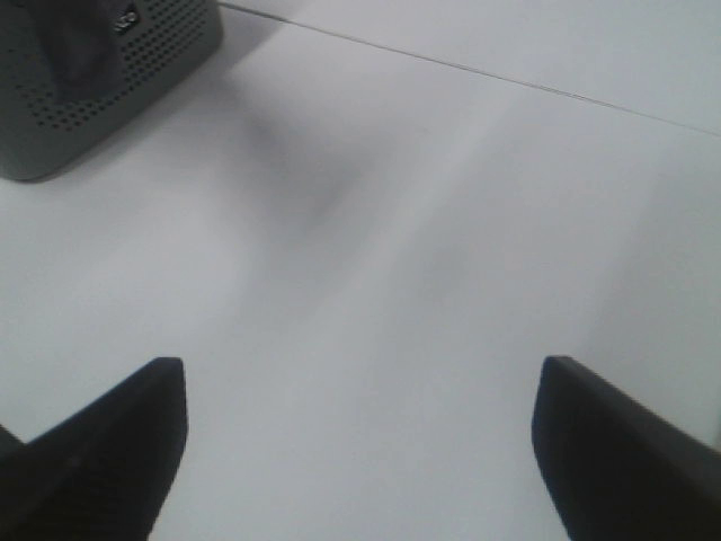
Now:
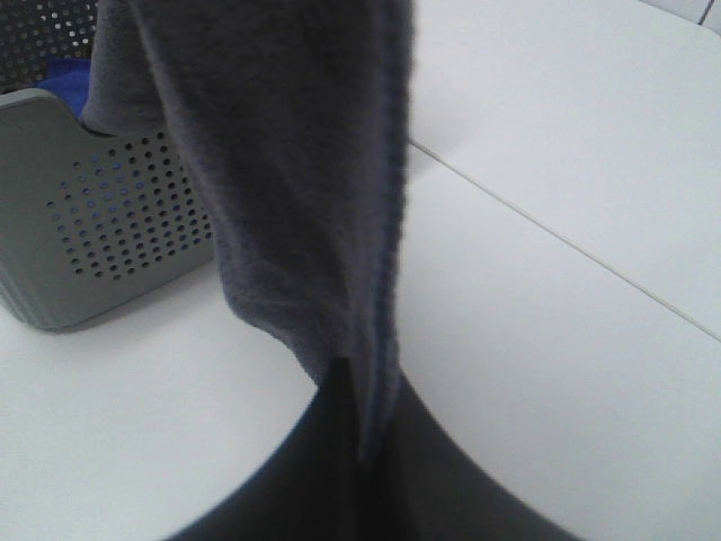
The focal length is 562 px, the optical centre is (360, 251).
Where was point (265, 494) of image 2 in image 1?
on the gripper
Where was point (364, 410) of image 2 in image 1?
on the gripper
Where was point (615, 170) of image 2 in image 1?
out of view
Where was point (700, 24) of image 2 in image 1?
out of view
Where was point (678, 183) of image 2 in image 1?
out of view
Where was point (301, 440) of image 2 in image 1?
on the gripper
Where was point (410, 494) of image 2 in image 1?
on the gripper
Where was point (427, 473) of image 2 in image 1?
on the gripper
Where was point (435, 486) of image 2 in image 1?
on the gripper
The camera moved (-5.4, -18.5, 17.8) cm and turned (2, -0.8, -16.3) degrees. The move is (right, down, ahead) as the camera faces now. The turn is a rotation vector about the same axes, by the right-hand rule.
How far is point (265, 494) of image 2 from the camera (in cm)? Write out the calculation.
Match in image 1: it moves with the camera, so can't triangulate
Depth by eye ≈ 6.9 cm
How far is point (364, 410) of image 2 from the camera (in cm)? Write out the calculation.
Match in image 1: it moves with the camera, so can't triangulate
Depth by eye ≈ 9.7 cm
